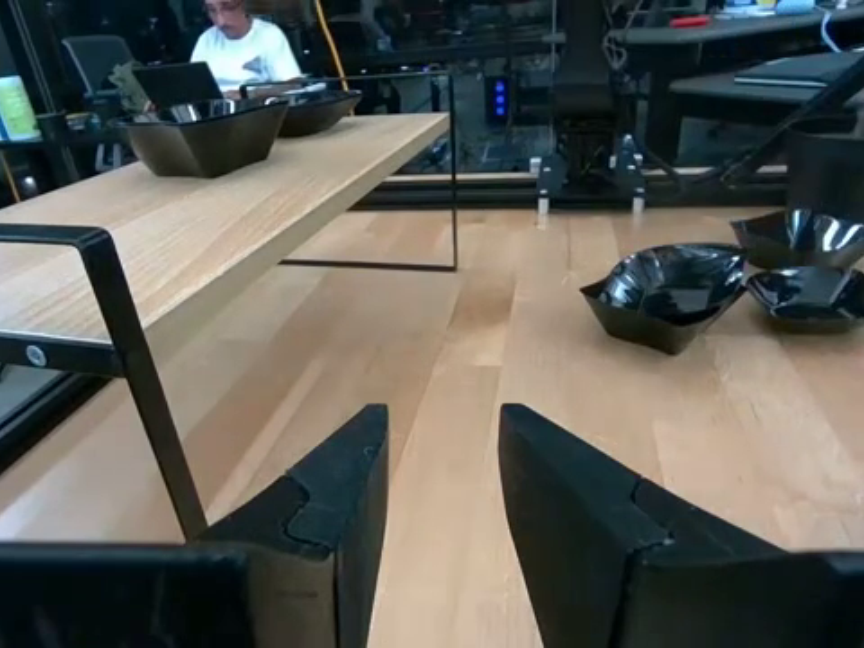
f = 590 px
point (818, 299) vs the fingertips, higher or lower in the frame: higher
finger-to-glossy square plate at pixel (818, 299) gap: 409 millimeters
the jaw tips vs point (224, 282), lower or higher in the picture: lower
